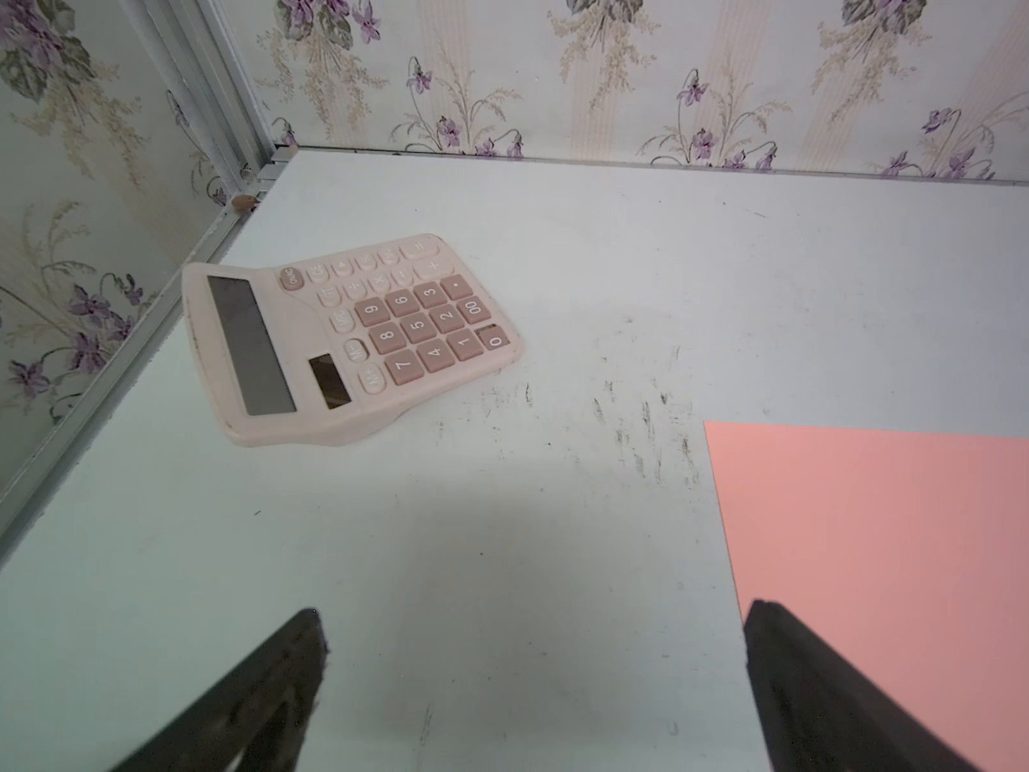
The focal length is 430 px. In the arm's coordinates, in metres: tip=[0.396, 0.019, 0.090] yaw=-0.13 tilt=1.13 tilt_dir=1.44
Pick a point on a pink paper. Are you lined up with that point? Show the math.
Pink paper: pixel (971, 558)
Where the gripper would land if lowered straight down: (541, 672)
Gap right in the picture ≈ 0.188 m
Gap up in the picture ≈ 0.040 m
Picture right, in the arm's axes = (cos(yaw), sin(yaw)) = (cos(-0.13), sin(-0.13)) = (0.992, -0.130)
Picture up, in the arm's axes = (-sin(yaw), cos(yaw)) = (0.130, 0.992)
Move = gap right · picture right + gap up · picture up = 0.188 · (0.992, -0.130) + 0.040 · (0.130, 0.992) = (0.192, 0.015) m
Target = tip + move = (0.396, 0.019) + (0.192, 0.015) = (0.588, 0.034) m
Distance to move = √(0.192² + 0.015²) = 0.193 m
Lined up (within 0.02 m)? 0.193 ≥ 0.02, so no
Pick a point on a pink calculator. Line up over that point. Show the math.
Pink calculator: pixel (328, 341)
Where the gripper would land if lowered straight down: (541, 672)
Gap right in the picture ≈ -0.110 m
Gap up in the picture ≈ 0.132 m
Picture right, in the arm's axes = (cos(yaw), sin(yaw)) = (cos(-0.13), sin(-0.13)) = (0.992, -0.130)
Picture up, in the arm's axes = (-sin(yaw), cos(yaw)) = (0.130, 0.992)
Move = gap right · picture right + gap up · picture up = -0.110 · (0.992, -0.130) + 0.132 · (0.130, 0.992) = (-0.092, 0.145) m
Target = tip + move = (0.396, 0.019) + (-0.092, 0.145) = (0.304, 0.164) m
Distance to move = √((-0.092)² + 0.145²) = 0.172 m
Lined up before the move (within 0.02 m)? 0.172 ≥ 0.02, so no
